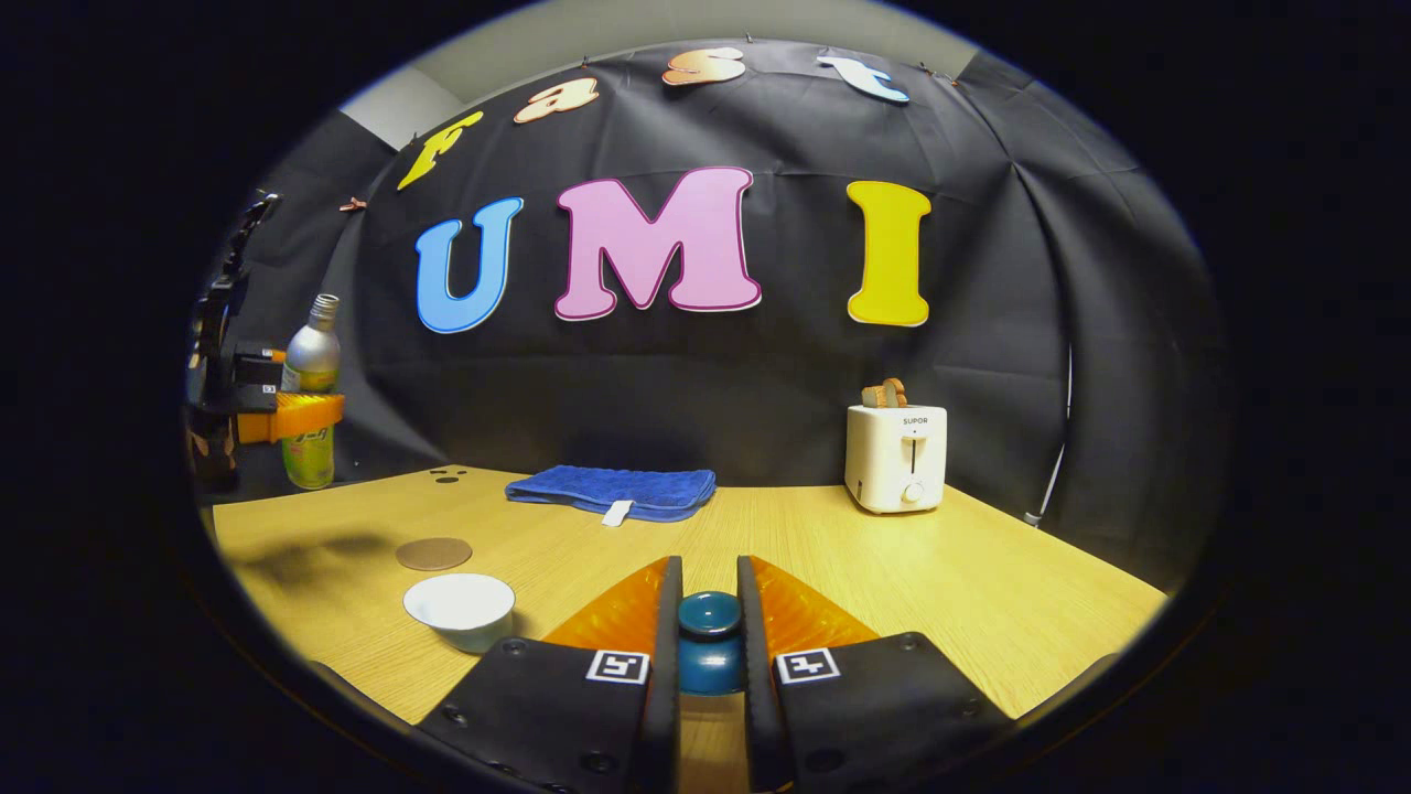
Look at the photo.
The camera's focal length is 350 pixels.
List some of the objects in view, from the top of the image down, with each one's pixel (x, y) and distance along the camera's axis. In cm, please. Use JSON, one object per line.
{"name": "pink letter M", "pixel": [701, 217], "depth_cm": 53.9}
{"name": "blue letter U", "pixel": [441, 312], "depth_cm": 61.6}
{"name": "white toaster", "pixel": [895, 457], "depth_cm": 41.0}
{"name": "blue towel", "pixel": [656, 496], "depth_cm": 52.3}

